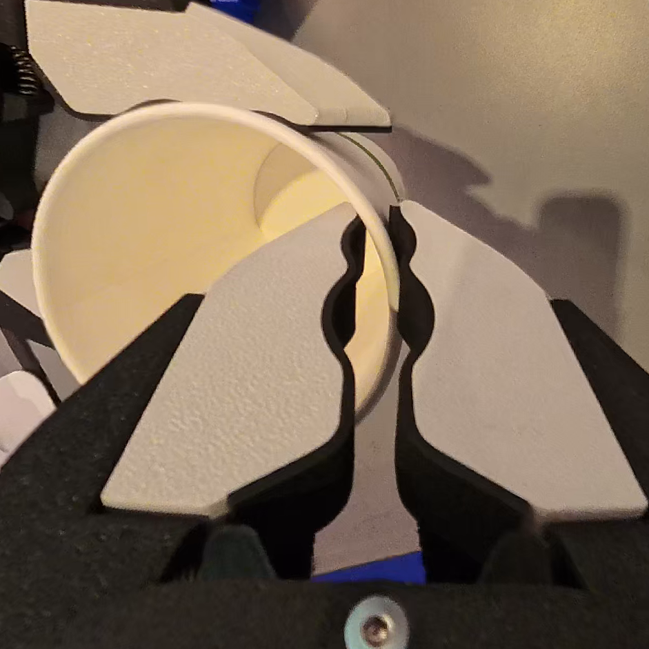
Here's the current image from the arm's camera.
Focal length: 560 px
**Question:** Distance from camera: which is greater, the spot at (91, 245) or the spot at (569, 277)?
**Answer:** the spot at (569, 277)

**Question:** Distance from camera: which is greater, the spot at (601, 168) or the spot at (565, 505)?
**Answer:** the spot at (601, 168)

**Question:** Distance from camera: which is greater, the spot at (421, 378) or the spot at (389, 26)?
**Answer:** the spot at (389, 26)

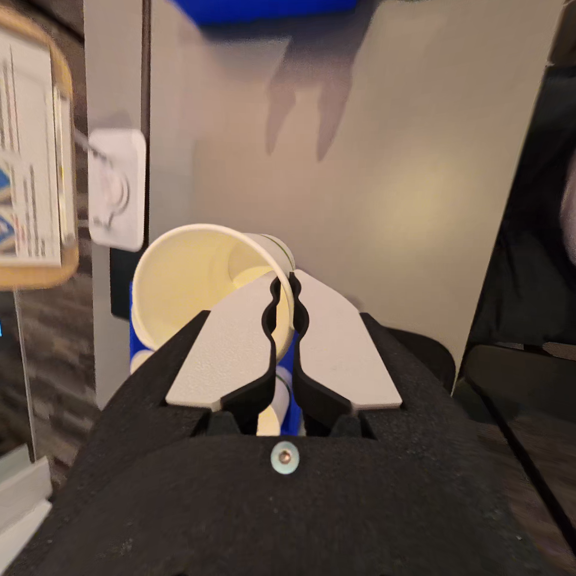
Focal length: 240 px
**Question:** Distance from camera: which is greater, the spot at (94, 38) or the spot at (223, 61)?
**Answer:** the spot at (94, 38)

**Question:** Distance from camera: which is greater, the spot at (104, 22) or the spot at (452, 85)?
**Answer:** the spot at (104, 22)

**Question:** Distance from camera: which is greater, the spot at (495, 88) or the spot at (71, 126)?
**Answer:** the spot at (71, 126)

